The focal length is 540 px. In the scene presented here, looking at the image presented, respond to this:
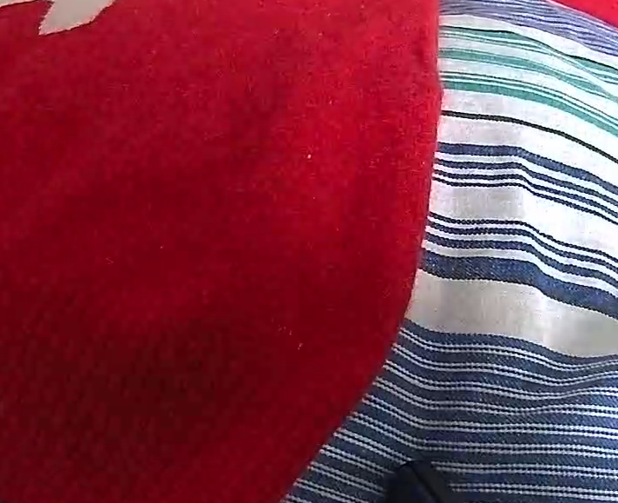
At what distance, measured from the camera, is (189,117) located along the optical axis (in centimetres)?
15.5

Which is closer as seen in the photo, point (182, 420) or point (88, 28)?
point (182, 420)

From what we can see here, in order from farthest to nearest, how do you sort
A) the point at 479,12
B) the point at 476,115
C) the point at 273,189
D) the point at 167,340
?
the point at 479,12 > the point at 476,115 > the point at 273,189 > the point at 167,340

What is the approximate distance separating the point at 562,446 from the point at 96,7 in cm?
23.0

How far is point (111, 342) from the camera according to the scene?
0.108 m

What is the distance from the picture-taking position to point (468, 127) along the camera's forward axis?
16.7cm

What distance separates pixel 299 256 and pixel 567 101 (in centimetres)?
13.4

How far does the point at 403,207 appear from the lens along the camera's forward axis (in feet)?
0.456

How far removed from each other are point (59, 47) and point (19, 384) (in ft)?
0.462

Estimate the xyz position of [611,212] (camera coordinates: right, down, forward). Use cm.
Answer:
(9.6, -1.4, 14.7)

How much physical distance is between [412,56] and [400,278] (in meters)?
0.099

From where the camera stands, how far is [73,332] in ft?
0.355

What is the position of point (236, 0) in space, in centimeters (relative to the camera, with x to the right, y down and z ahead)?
(-2.5, -10.6, 20.7)

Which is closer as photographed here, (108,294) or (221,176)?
(108,294)

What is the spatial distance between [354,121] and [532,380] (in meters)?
0.090

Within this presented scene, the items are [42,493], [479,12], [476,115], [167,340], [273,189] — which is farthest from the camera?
[479,12]

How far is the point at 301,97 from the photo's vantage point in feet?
0.539

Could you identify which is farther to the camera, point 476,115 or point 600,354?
point 476,115

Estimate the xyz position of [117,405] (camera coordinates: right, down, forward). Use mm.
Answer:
(-38, 31, 100)

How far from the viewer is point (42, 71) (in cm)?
17.1

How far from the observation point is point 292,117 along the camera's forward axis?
157 mm

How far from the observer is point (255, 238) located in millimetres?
128

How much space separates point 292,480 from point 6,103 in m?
0.154
